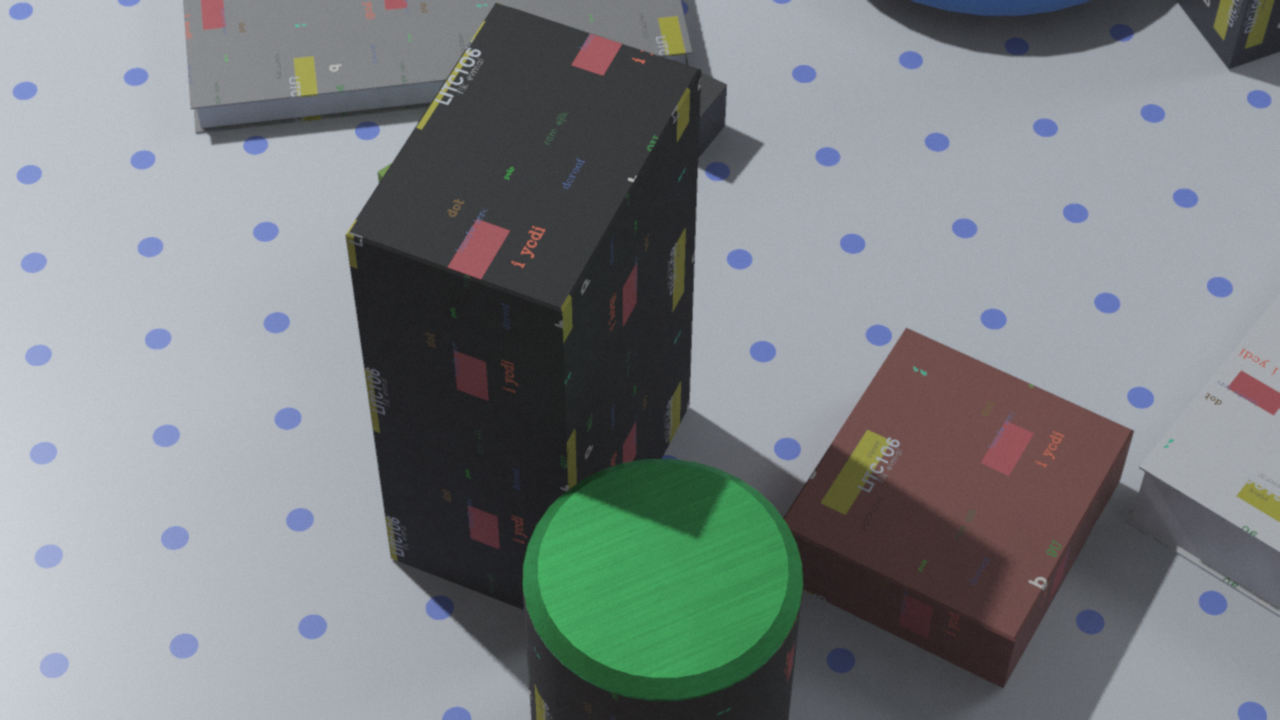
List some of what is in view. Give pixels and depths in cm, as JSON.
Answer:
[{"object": "box", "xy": [955, 504], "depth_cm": 78.9}]

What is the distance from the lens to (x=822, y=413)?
84.5 cm

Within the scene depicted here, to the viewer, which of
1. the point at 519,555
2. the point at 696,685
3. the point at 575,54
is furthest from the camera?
the point at 519,555

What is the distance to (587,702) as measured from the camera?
2.220 ft

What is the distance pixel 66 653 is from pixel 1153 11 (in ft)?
1.482

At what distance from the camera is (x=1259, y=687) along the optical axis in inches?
30.96

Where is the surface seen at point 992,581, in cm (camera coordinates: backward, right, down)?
(-77.3, 10.5, 6.6)

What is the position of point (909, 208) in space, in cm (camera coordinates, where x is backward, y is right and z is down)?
(-89.5, 9.3, -5.2)

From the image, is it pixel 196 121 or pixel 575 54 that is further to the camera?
pixel 196 121

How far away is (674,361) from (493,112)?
0.131m

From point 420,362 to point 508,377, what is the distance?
28mm

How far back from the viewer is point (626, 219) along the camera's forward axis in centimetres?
69.2

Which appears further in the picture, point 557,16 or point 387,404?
point 557,16

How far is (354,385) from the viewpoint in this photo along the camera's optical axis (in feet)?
2.789

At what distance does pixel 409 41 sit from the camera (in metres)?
0.921

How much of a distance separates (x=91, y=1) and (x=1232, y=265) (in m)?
0.420

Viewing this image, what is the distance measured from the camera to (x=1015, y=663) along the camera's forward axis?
0.785 m

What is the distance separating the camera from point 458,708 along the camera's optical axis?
0.781m
